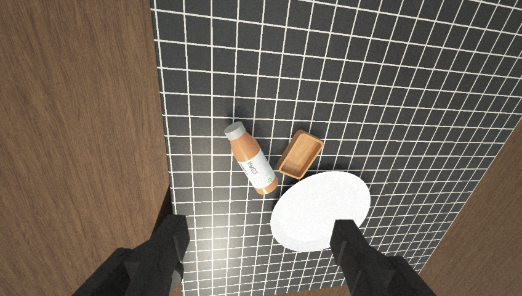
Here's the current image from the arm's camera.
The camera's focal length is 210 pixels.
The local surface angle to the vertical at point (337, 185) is 90 deg.
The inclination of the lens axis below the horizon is 62 deg.
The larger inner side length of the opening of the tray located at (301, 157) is 7.4 cm.
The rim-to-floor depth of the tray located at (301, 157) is 1.3 cm.
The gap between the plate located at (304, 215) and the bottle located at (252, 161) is 3.6 cm.
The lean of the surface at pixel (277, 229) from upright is 61 deg.
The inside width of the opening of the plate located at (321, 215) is 21.6 cm.
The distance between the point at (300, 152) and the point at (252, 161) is 10.0 cm.
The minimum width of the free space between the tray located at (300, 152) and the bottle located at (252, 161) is 0.9 cm.
